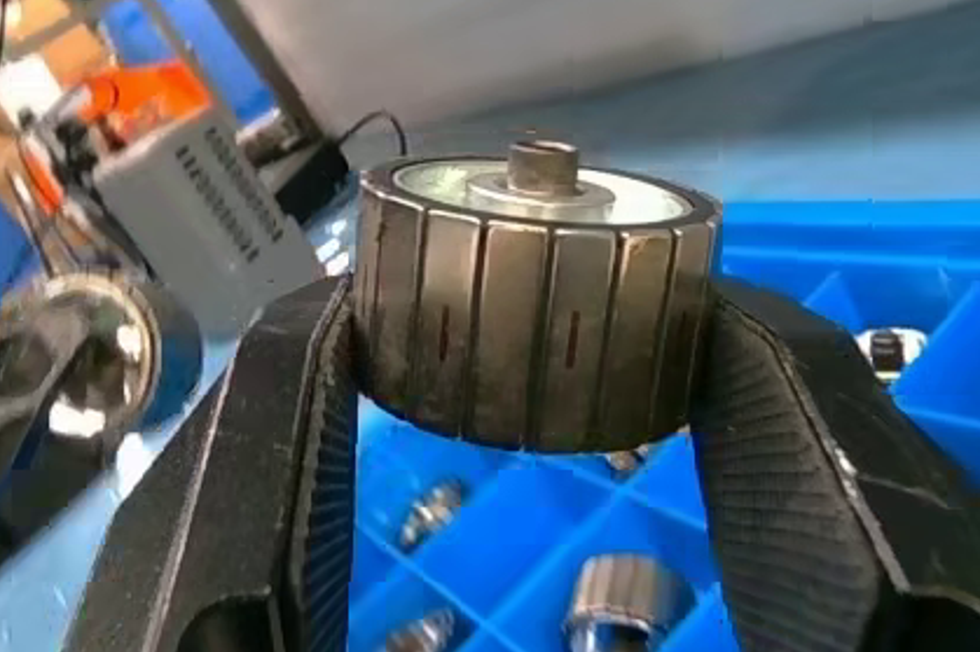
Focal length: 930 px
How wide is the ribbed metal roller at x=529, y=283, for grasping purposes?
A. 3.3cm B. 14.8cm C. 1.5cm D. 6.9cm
A.
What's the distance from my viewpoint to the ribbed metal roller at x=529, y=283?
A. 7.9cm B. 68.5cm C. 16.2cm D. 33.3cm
A.
